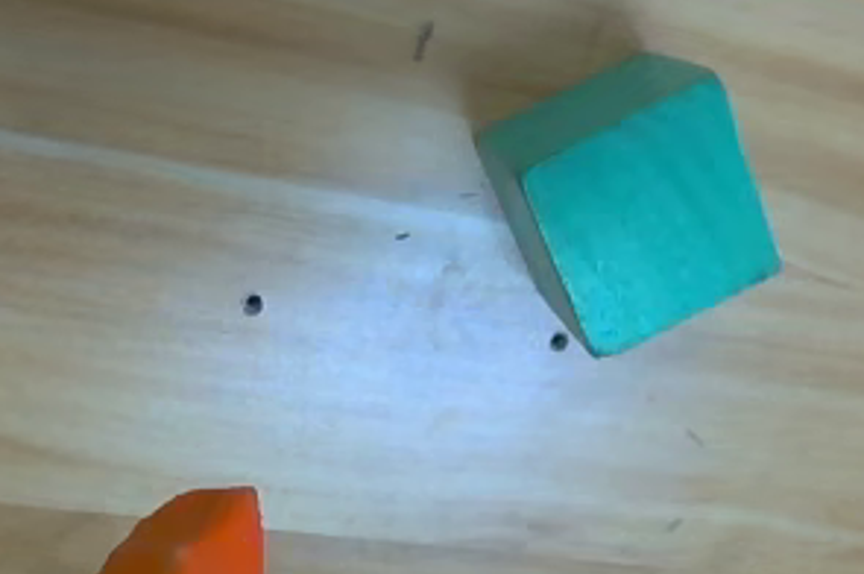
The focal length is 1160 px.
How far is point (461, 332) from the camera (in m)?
0.253
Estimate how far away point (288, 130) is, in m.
0.227
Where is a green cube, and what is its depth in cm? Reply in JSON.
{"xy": [622, 177], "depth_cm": 20.4}
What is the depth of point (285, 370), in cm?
24.7
